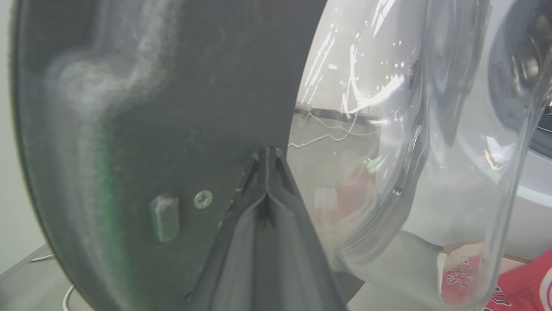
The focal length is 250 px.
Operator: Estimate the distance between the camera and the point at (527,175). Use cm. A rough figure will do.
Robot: Approximately 42 cm
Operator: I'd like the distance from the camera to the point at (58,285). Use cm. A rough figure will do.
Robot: Approximately 65 cm
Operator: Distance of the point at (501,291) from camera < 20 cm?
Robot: No
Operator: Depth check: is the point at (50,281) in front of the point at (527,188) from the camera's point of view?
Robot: No
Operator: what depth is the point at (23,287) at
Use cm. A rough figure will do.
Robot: Approximately 65 cm
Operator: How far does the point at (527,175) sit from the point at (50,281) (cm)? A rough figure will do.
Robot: Approximately 111 cm
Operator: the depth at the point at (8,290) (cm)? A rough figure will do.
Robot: Approximately 64 cm
